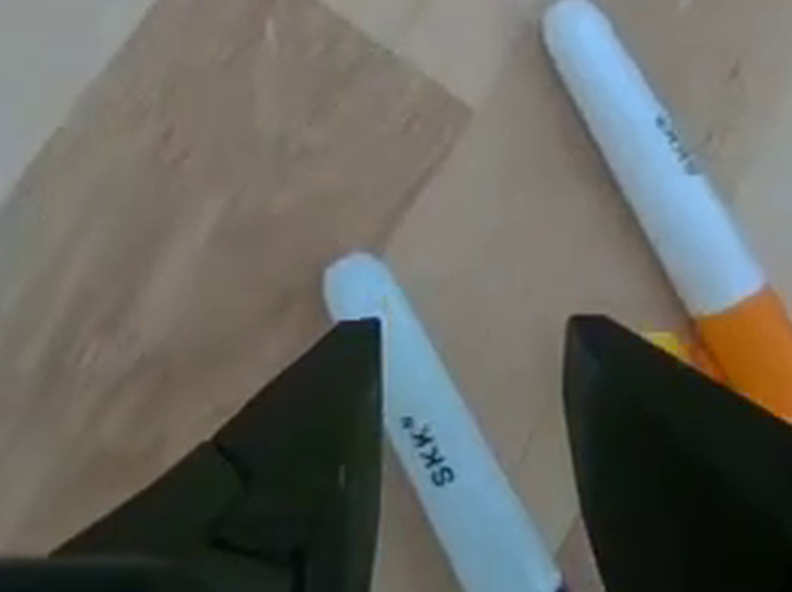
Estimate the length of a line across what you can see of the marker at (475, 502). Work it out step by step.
True size ≈ 1.1 cm
Endpoints: (433, 527), (506, 484)
Size in pixels = √((506 - 433)² + (527 - 484)²) = 85 px
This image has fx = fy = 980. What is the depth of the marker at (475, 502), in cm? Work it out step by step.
Depth = focal length × true size / size in pixels = 980 × 1.1 / 85 = 12.7 cm
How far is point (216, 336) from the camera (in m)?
0.13
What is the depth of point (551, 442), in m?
0.14
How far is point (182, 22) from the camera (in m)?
0.14
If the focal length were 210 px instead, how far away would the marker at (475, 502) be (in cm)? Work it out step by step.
Depth = focal length × true size / size in pixels = 210 × 1.1 / 85 = 2.7 cm
